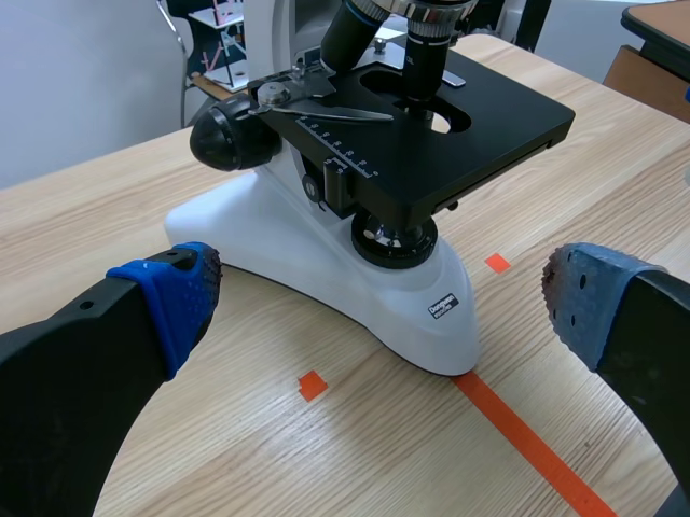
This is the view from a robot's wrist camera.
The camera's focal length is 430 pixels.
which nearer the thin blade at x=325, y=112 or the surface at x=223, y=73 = thin blade at x=325, y=112
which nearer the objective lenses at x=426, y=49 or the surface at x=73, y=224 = objective lenses at x=426, y=49
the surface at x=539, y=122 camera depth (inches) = 9.0
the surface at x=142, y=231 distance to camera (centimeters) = 42.7
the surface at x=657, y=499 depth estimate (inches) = 11.1
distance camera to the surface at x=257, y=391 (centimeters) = 32.1
